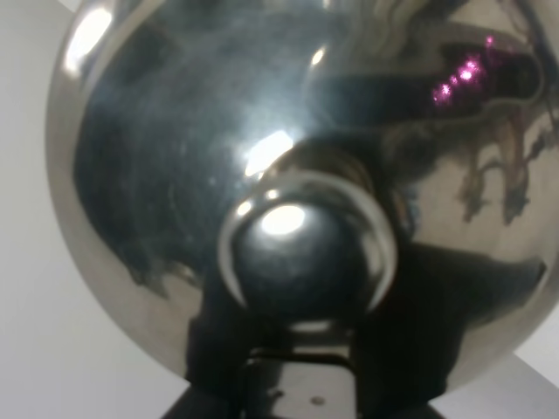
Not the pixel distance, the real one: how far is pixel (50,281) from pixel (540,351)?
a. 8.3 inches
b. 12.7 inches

b

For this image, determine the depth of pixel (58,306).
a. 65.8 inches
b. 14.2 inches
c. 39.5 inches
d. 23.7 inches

b

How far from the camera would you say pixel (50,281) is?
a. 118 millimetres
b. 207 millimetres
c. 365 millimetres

c

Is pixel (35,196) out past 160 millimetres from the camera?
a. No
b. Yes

b

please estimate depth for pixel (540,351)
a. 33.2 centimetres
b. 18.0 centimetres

a

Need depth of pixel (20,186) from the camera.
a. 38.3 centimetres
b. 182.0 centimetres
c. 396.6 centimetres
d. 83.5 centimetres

a

